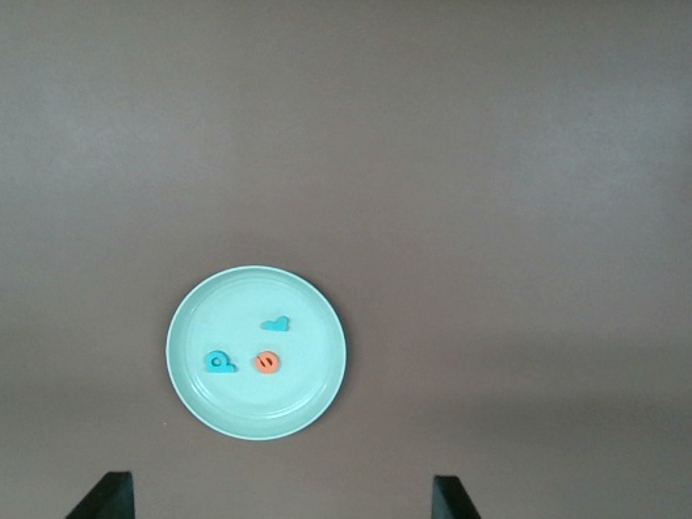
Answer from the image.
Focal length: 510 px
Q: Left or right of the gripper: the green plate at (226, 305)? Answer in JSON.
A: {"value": "left"}
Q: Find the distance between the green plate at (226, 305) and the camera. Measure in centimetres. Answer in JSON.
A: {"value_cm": 56.9}
